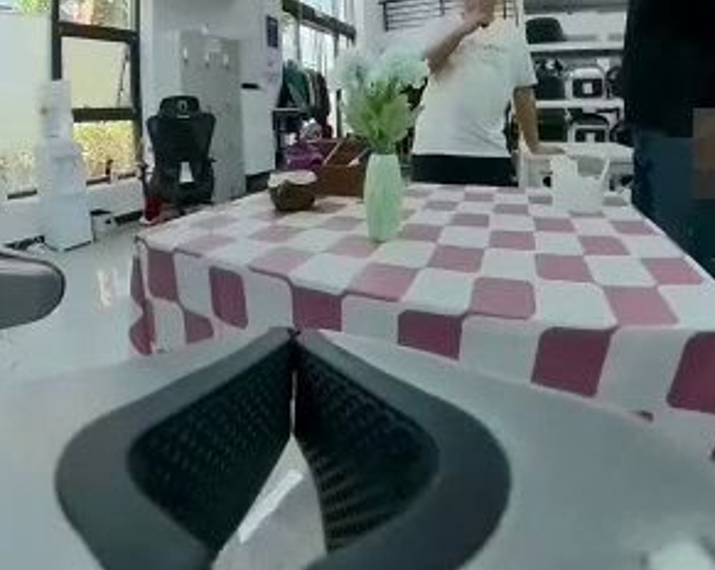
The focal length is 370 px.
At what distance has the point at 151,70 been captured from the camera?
109.91 inches

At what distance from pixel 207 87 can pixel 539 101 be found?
2931 millimetres

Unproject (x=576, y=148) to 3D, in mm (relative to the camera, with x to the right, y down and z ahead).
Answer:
(1115, -599, 1672)

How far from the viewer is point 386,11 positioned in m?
4.479

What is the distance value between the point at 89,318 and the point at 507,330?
1924 millimetres

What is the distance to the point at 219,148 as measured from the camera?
3358 millimetres

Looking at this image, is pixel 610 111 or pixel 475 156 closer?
pixel 475 156

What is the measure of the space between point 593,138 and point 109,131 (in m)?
4.242

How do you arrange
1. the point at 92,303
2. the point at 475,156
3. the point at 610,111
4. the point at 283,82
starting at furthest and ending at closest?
the point at 283,82 → the point at 610,111 → the point at 92,303 → the point at 475,156

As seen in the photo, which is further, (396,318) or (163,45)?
(163,45)

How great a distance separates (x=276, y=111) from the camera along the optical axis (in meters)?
4.186

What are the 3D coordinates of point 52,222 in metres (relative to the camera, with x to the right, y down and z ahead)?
(-2.264, -0.307, 2.241)

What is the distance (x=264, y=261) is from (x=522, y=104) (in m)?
1.456

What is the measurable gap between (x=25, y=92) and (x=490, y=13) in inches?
136.73

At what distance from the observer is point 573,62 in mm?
2445

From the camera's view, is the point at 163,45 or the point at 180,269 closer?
the point at 180,269

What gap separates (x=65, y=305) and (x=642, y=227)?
2.302 m

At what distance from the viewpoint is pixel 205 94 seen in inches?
117.52

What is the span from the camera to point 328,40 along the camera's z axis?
16.148ft

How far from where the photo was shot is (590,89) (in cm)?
229.4

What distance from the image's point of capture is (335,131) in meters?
5.764

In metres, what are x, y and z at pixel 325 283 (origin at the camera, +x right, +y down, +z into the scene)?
(-0.035, -0.001, 0.425)

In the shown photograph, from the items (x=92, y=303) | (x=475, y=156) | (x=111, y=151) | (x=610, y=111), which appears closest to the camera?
(x=475, y=156)
